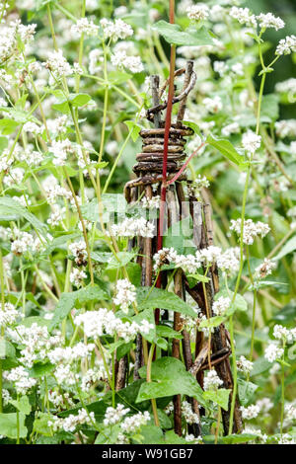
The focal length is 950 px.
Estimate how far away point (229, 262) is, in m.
1.28
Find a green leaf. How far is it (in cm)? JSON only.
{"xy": [169, 381], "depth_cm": 124.0}
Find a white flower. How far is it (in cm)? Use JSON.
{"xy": [250, 229], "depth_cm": 133.5}
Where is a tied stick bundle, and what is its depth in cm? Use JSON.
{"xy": [202, 239], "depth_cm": 136.3}
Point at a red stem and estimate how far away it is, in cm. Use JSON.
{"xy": [185, 165], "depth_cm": 131.6}
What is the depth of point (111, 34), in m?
1.40
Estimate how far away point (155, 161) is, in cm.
135.2
